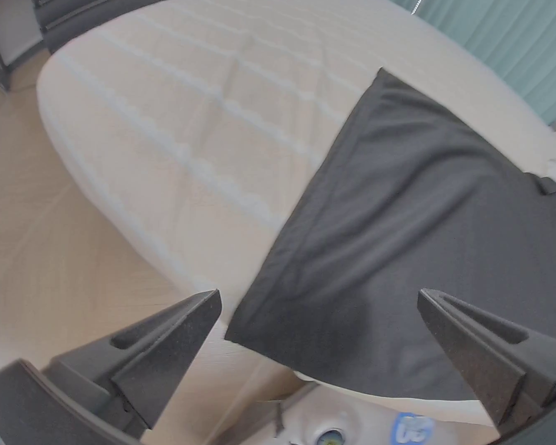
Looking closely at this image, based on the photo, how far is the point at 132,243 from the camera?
187 mm

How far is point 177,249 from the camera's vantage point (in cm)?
17.1

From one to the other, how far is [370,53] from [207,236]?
0.435 metres

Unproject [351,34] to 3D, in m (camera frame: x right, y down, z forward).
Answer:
(0.145, -0.407, 0.338)

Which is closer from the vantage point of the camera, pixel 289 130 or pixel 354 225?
pixel 354 225

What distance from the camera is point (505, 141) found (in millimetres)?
301

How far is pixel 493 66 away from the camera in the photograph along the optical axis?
0.686 meters

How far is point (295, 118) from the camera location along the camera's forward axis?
21.8cm

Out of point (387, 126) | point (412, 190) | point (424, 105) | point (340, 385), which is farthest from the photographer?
point (424, 105)

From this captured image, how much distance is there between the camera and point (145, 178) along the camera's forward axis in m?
0.179

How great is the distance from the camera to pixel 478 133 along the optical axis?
11.12 inches

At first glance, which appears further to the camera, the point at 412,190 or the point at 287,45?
the point at 287,45

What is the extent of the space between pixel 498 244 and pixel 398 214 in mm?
175

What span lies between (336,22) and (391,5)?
2.507 feet

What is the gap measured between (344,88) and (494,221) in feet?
0.949

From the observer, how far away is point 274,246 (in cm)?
17.2

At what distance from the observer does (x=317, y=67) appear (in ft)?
0.856

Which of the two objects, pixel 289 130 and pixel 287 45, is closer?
pixel 289 130

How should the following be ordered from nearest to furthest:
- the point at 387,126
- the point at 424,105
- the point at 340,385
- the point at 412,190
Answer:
the point at 340,385
the point at 412,190
the point at 387,126
the point at 424,105

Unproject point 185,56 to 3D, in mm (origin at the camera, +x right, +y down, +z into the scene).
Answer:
(-139, -220, 237)

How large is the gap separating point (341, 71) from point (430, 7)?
139.6 centimetres

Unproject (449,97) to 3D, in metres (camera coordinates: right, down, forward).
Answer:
(0.354, -0.258, 0.309)

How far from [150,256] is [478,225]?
0.362 m
